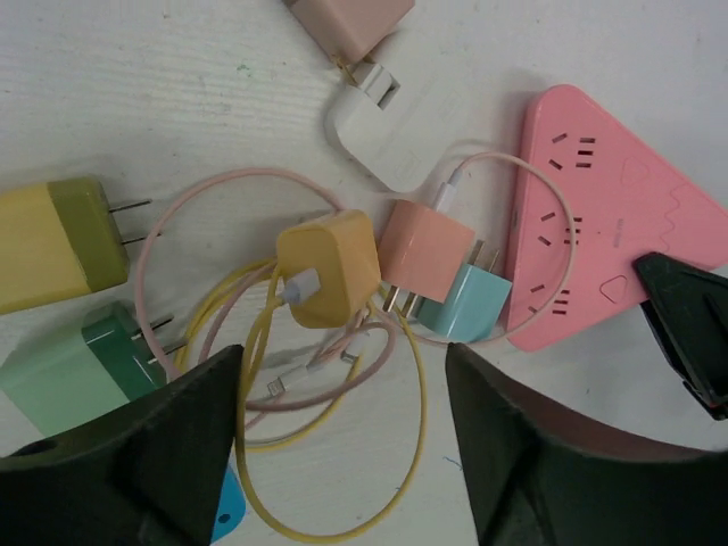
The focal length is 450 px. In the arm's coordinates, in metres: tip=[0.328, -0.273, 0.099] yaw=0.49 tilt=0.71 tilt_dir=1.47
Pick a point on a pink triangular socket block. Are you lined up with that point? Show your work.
Pink triangular socket block: at (635, 207)
Spot straight below the gripper: (330, 334)
Offset right in the picture ≈ 0.179 m
Offset up in the picture ≈ 0.037 m
Picture right, in the arm's axes = (cos(yaw), sin(yaw)) = (cos(0.49), sin(0.49)) = (0.882, 0.471)
Picture up, in the arm's axes = (-sin(yaw), cos(yaw)) = (-0.471, 0.882)
Move = offset right × picture right + offset up × picture up = 0.179 × (0.882, 0.471) + 0.037 × (-0.471, 0.882) = (0.140, 0.117) m
New position = tip + move = (0.328, -0.273) + (0.140, 0.117) = (0.468, -0.156) m
Length of the move = √(0.140² + 0.117²) = 0.182 m
Lined up (within 0.02 m)? 0.182 ≥ 0.02, so no
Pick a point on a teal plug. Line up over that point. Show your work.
Teal plug: at (466, 319)
Spot straight below the gripper: (330, 334)
Offset right in the picture ≈ 0.098 m
Offset up in the picture ≈ -0.025 m (as if seen from straight overhead; perspective puts the point's pixel above the landing spot)
Picture right, in the arm's axes = (cos(yaw), sin(yaw)) = (cos(0.49), sin(0.49)) = (0.882, 0.471)
Picture up, in the arm's axes = (-sin(yaw), cos(yaw)) = (-0.471, 0.882)
Move = offset right × picture right + offset up × picture up = 0.098 × (0.882, 0.471) + (-0.025) × (-0.471, 0.882) = (0.098, 0.024) m
New position = tip + move = (0.328, -0.273) + (0.098, 0.024) = (0.426, -0.249) m
Length of the move = √(0.098² + 0.024²) = 0.101 m
Lined up before moving (within 0.02 m)? 0.101 ≥ 0.02, so no
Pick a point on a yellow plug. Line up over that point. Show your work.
Yellow plug: at (334, 245)
Spot straight below the gripper: (330, 334)
Offset right in the picture ≈ 0.001 m
Offset up in the picture ≈ 0.034 m
Picture right, in the arm's axes = (cos(yaw), sin(yaw)) = (cos(0.49), sin(0.49)) = (0.882, 0.471)
Picture up, in the arm's axes = (-sin(yaw), cos(yaw)) = (-0.471, 0.882)
Move = offset right × picture right + offset up × picture up = 0.001 × (0.882, 0.471) + 0.034 × (-0.471, 0.882) = (-0.015, 0.030) m
New position = tip + move = (0.328, -0.273) + (-0.015, 0.030) = (0.313, -0.243) m
Length of the move = √((-0.015)² + 0.030²) = 0.034 m
Lined up before moving (within 0.02 m)? 0.034 ≥ 0.02, so no
